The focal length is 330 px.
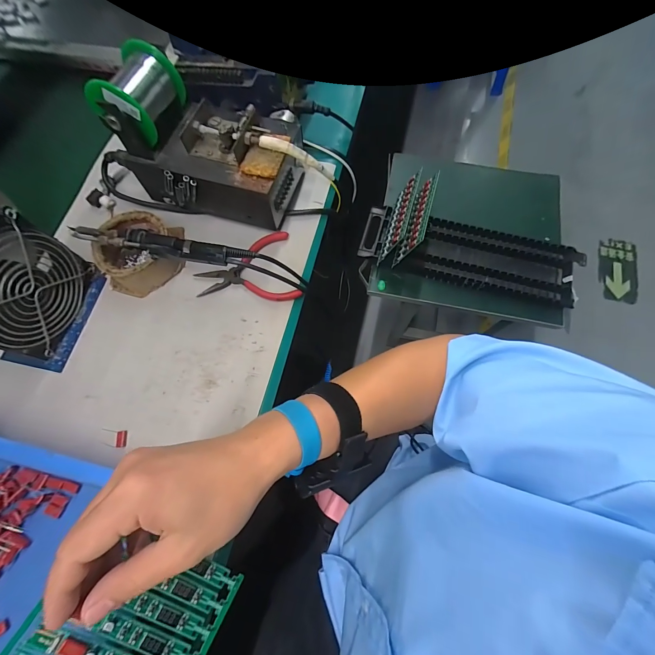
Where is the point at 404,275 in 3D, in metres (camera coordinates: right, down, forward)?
(0.164, -0.111, 0.693)

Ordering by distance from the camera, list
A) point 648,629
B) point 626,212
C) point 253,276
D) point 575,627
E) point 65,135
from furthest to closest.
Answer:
point 626,212 → point 65,135 → point 253,276 → point 575,627 → point 648,629

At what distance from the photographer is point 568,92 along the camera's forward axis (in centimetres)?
138.1

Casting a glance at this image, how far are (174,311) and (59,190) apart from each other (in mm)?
275

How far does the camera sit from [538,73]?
1414mm

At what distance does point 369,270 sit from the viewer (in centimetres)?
71.0

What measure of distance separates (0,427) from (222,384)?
0.747 ft

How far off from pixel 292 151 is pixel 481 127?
1.421m

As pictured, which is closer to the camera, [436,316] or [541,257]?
[541,257]

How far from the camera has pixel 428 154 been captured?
1.358 meters

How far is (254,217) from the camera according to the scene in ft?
1.311

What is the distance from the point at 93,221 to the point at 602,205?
5.462ft

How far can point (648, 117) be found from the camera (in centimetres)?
126.7

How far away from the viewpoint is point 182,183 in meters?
0.369

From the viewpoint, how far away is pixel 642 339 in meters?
1.076

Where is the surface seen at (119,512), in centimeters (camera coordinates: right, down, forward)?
(-11.3, 10.1, 17.8)

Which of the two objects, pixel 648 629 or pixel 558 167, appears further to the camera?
pixel 558 167

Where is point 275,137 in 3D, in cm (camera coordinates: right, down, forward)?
(-5.9, -21.3, 36.7)

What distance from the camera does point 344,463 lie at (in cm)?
27.5

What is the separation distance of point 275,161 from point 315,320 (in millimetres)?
326

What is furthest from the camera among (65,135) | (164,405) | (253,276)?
(65,135)

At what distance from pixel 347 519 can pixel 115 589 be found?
297mm

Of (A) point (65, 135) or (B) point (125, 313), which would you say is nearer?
(B) point (125, 313)
